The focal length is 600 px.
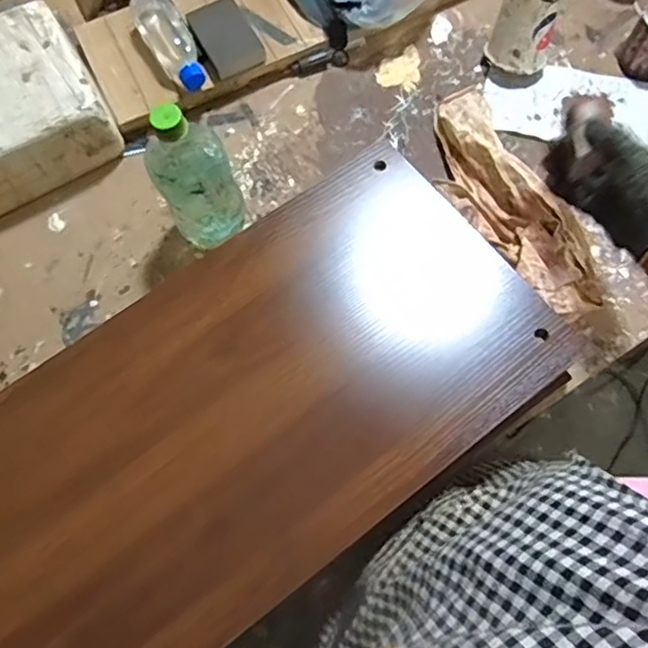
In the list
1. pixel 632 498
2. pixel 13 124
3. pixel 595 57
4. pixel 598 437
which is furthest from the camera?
pixel 598 437

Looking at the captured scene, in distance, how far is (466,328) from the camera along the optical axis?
0.601 m

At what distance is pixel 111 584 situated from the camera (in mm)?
522

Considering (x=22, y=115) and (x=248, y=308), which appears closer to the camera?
(x=248, y=308)

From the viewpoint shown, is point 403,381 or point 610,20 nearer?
point 403,381

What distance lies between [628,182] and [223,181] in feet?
1.291

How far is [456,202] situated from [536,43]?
25.0 centimetres

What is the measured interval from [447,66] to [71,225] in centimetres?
53.9

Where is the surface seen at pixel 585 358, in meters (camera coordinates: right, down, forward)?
(0.287, 0.038, 0.657)

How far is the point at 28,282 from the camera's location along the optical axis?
0.710 metres

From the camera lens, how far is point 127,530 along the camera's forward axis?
531mm

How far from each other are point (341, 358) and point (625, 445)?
1137 millimetres

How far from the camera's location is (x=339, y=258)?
2.020ft

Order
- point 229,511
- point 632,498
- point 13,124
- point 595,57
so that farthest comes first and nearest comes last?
1. point 595,57
2. point 13,124
3. point 229,511
4. point 632,498

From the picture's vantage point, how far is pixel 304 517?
54.5 centimetres

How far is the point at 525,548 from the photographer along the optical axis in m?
0.298

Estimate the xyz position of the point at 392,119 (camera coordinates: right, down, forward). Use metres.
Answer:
(0.090, -0.269, 0.778)

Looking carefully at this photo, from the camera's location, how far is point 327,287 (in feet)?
1.981

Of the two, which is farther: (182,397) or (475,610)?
(182,397)

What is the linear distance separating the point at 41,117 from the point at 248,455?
446 millimetres

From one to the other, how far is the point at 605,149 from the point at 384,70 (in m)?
0.366

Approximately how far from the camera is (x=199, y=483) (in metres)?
0.545

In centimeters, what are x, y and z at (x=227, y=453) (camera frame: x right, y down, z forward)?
(-8.9, 11.9, 55.4)
